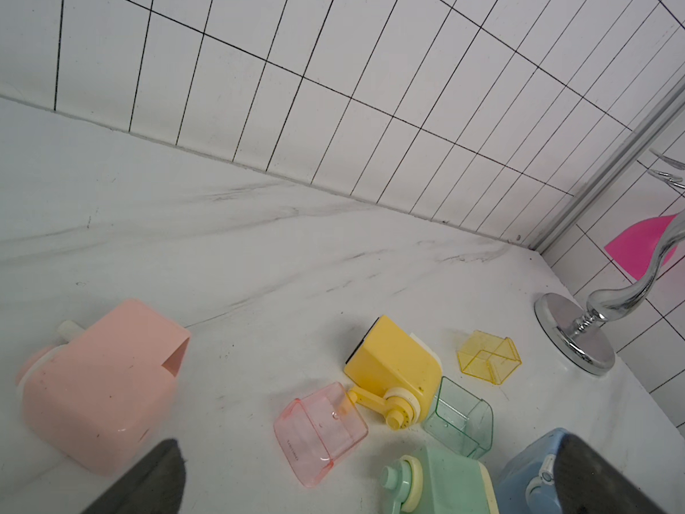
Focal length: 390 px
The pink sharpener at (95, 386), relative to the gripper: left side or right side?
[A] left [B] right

A

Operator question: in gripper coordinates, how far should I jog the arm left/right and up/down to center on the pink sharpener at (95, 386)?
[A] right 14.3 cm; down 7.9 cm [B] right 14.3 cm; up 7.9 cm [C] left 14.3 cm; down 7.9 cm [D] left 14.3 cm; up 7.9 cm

C

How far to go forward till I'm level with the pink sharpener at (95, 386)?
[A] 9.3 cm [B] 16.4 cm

A

